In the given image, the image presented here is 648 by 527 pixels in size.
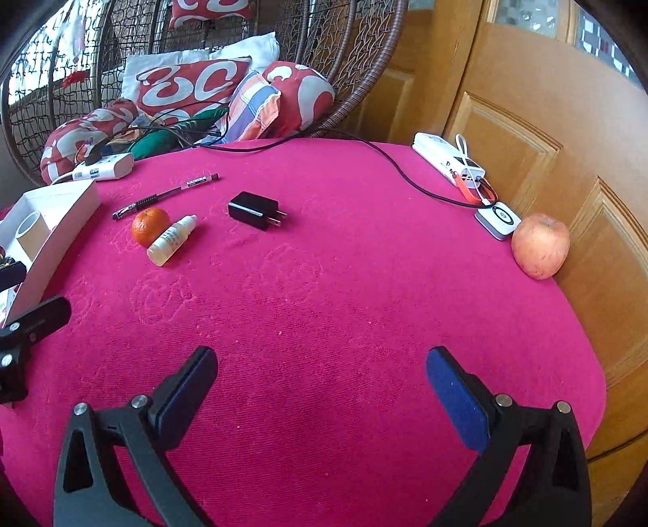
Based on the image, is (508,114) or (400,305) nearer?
(400,305)

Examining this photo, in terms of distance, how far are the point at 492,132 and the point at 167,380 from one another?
531 mm

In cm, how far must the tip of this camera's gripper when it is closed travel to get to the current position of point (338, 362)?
4.2

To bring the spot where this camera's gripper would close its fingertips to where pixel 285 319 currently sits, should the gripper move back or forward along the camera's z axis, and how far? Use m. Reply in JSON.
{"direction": "forward", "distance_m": 0.049}

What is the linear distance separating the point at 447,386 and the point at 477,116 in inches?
19.53

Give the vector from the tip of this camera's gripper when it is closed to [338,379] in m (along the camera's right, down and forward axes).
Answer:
(0.010, 0.033, 0.025)

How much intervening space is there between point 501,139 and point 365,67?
1.005 feet

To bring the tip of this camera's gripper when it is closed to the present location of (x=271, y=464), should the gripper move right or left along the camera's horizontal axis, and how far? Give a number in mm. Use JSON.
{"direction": "left", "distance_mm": 31}

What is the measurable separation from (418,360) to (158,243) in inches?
9.12

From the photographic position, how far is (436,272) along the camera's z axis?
8.95 inches

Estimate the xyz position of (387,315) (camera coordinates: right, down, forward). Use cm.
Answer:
(5.2, 3.3, 19.1)

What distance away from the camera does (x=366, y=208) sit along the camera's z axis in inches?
10.93

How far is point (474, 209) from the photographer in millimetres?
320

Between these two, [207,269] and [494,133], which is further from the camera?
[494,133]

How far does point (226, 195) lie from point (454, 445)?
32.4 centimetres

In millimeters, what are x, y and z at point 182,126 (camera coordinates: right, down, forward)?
(-323, -345, 443)

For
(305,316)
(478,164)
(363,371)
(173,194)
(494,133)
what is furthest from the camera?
(478,164)

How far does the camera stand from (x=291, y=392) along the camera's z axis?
0.478 ft

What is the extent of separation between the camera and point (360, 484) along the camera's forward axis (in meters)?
0.110

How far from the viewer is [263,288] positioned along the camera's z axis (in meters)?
0.193

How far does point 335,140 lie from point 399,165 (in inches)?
4.76

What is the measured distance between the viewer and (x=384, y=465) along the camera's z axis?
11.9cm

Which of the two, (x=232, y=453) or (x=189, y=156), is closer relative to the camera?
(x=232, y=453)

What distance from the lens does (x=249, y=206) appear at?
0.735ft

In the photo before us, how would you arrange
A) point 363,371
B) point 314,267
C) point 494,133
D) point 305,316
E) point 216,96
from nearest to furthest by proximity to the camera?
point 363,371 < point 305,316 < point 314,267 < point 494,133 < point 216,96

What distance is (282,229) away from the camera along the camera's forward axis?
238 mm

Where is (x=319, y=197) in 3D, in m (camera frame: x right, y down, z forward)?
(-0.002, -0.089, 0.280)
